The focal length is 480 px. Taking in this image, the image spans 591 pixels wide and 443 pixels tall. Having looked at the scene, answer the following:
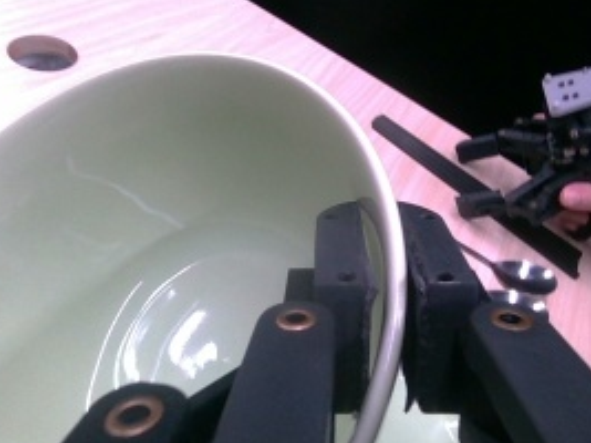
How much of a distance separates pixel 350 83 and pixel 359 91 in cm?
1.5

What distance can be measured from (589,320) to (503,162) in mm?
192

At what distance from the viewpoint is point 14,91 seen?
368mm

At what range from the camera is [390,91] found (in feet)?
1.747

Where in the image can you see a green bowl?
[127, 246]

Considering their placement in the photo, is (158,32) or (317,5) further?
(317,5)

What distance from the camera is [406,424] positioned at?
0.270 m

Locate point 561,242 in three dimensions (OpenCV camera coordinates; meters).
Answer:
(0.258, 0.020, 0.448)

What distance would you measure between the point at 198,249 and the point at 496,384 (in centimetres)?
12.2

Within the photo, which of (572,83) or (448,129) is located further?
(448,129)

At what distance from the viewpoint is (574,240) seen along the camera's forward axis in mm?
458

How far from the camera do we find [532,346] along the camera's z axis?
0.201 ft

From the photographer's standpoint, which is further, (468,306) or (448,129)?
(448,129)

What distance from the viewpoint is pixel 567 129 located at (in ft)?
1.211

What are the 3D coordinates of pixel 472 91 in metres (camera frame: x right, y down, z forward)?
(0.333, -0.244, 0.874)

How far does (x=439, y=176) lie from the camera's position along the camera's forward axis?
1.497 feet

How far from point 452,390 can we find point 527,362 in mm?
20

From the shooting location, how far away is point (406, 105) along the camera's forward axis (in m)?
0.524
